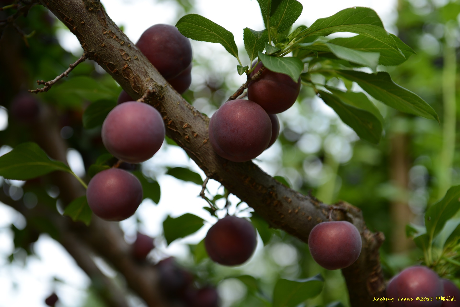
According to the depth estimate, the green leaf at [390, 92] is 39 cm from the camera.
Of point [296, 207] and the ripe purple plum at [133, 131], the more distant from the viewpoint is point [296, 207].
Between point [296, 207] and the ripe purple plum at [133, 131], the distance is 17 cm.
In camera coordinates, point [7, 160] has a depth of 39 cm.
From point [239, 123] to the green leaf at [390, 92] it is 14 cm.
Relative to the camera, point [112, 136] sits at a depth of 30 cm.
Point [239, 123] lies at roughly 33 cm from the camera.
